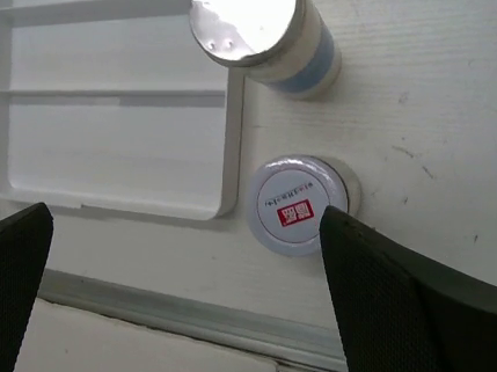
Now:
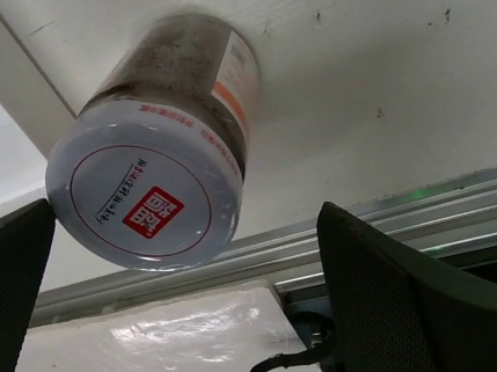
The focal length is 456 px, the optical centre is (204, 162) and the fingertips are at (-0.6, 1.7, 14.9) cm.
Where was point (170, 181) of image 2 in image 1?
[315, 201]
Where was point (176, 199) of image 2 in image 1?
[312, 211]
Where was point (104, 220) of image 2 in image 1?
[268, 205]
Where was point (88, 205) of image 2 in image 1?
[267, 193]
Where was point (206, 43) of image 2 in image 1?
[348, 173]
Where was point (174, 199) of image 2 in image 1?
[311, 211]
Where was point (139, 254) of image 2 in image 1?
[270, 233]
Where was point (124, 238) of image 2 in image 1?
[270, 220]
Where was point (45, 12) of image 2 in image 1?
[266, 120]
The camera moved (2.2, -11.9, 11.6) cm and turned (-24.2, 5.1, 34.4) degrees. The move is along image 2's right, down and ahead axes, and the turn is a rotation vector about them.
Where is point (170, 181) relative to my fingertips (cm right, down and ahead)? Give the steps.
Match in image 1: (315, 201)
Lens distortion: small
Corrected for the turn = (315, 201) rotated by (24.2, -5.1, -34.4) degrees = (225, -49)
Parallax in y = -49 - 181 = -230 px
Pixels from centre = -49 - 162 = -211 px
Depth = (focal length * move down - pixels from centre * move ahead) / parallax = (456 * (-11.9) - (-211) * 11.6) / (-230) = (-5426.4 - (-2447.6)) / (-230) = -2978.8 / (-230) = 13.0 cm
Right of the camera = (x - centre x) * depth / focal length = (170 - 204) * 13.0 / 456 = -1.0 cm
Down from the camera = (y - centre y) * depth / focal length = (181 - 162) * 13.0 / 456 = 0.5 cm
Offset = (right, down, depth) - fingertips = (-1.0, 0.5, 13.0) - (-0.6, 1.7, 14.9) = (-0.4, -1.2, -1.9) cm
Would the fingertips close on that exact spot? no
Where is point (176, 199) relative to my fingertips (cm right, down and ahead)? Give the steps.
Match in image 1: (312, 211)
Lens distortion: small
Corrected for the turn = (312, 211) rotated by (24.2, -5.1, -34.4) degrees = (228, -37)
Parallax in y = -37 - 199 = -236 px
Pixels from centre = -37 - 162 = -199 px
Depth = (focal length * move down - pixels from centre * move ahead) / parallax = (456 * (-11.9) - (-199) * 11.6) / (-236) = (-5426.4 - (-2308.4)) / (-236) = -3118 / (-236) = 13.2 cm
Right of the camera = (x - centre x) * depth / focal length = (176 - 204) * 13.2 / 456 = -0.8 cm
Down from the camera = (y - centre y) * depth / focal length = (199 - 162) * 13.2 / 456 = 1.1 cm
Offset = (right, down, depth) - fingertips = (-0.8, 1.1, 13.2) - (-0.6, 1.7, 14.9) = (-0.2, -0.6, -1.7) cm
Would the fingertips close on that exact spot? maybe
